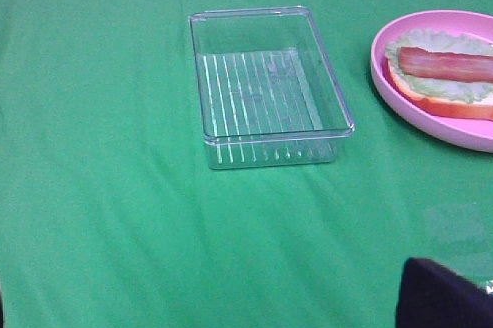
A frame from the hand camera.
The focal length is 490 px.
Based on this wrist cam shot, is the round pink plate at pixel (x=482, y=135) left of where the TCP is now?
nope
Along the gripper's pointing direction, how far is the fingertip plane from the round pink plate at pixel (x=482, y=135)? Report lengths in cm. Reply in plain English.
The approach-axis offset between the TCP and the round pink plate at pixel (x=482, y=135) is 32.6 centimetres.
